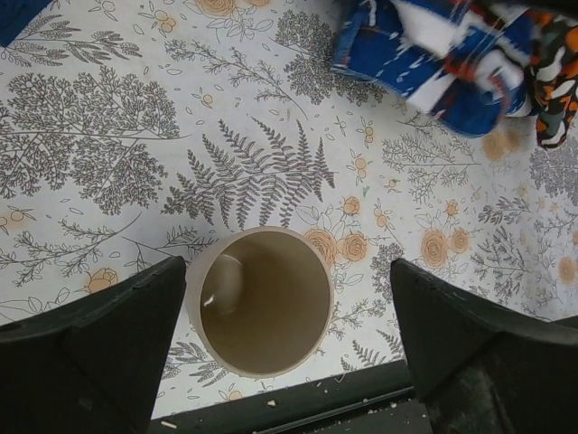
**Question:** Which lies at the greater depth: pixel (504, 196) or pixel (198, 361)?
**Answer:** pixel (504, 196)

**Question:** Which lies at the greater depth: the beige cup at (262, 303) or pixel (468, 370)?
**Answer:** the beige cup at (262, 303)

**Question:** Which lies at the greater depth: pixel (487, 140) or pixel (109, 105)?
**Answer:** pixel (487, 140)

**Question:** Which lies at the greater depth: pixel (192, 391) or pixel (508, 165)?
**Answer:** pixel (508, 165)

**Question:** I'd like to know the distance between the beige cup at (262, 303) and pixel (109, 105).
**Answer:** 18.1 centimeters

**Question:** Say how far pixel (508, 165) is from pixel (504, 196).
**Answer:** 4.4 centimeters

